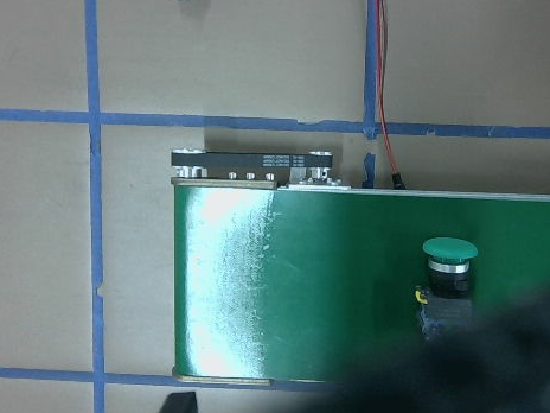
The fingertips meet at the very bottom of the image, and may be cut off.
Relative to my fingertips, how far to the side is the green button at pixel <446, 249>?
Looks like 7.9 cm right.
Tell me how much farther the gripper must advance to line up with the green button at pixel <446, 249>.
Approximately 24.2 cm.
